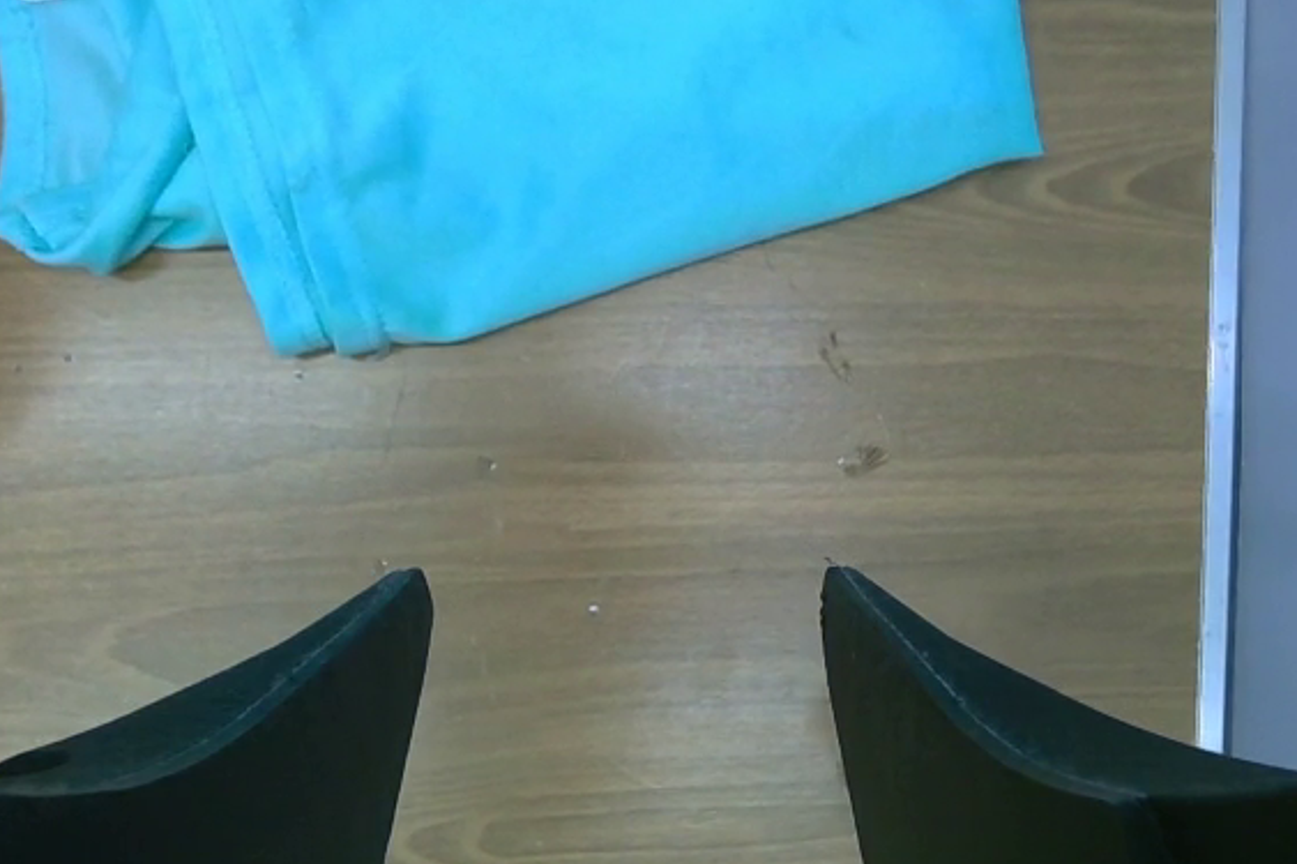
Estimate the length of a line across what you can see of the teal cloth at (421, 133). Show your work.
Real size ≈ 32.6 cm
Edge pixels: (5, 133), (1037, 133)
Apparent size = 1037 − 5 = 1032 px
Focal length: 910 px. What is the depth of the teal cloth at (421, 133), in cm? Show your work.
Depth = focal length × real size / apparent size = 910 × 32.6 / 1032 = 28.7 cm
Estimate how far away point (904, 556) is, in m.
0.30
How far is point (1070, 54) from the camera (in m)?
0.30
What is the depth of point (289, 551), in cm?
29.6
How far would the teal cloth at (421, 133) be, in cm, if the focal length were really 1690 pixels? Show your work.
Depth = focal length × real size / apparent size = 1690 × 32.6 / 1032 = 53.4 cm
